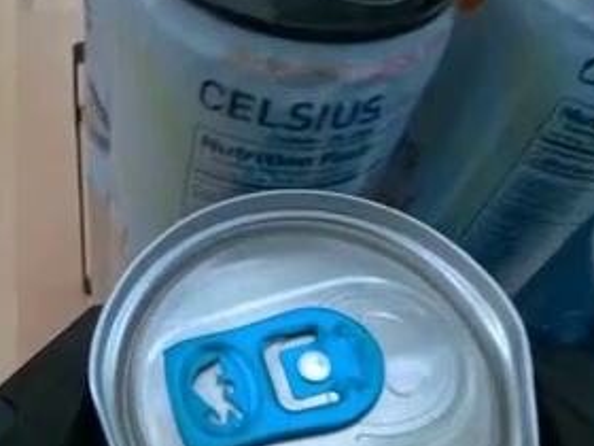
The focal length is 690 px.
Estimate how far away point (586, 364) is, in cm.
8.4
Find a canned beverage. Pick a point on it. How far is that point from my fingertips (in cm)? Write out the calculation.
Where the fingertips would meet: pixel (280, 348), depth ≈ 10.9 cm
Canned beverage: pixel (312, 362), depth ≈ 8.5 cm
Forward = object depth - fingertip depth = 8.5 - 10.9 = -2.4 cm
Right of the fingertips ≈ 0.2 cm
Down from the fingertips ≈ -0.2 cm
Total distance = √(forward² + right² + down²) = √((-2.4)² + 0.2² + (-0.2)²) = 2.4 cm
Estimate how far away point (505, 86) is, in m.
0.131
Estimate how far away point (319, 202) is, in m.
0.096
